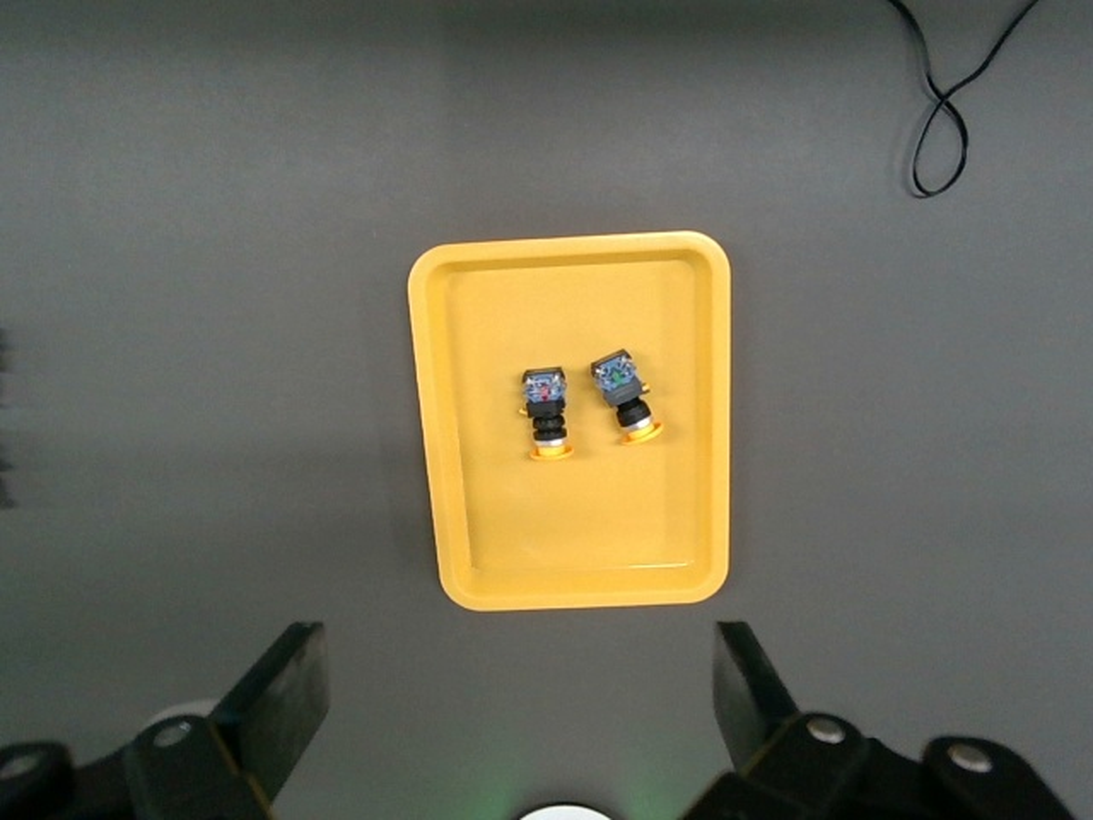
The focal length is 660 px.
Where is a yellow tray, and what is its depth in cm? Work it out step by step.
Pixel: (617, 525)
Edge pixels: (566, 237), (584, 606)
Span in the image = √((584 - 566)² + (606 - 237)²) = 369 px
True span ≈ 33.4 cm
Depth = focal length × true span / span in the image = 660 × 33.4 / 369 = 59.7 cm
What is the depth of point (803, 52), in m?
0.525
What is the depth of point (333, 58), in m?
0.538
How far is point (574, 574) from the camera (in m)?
0.636
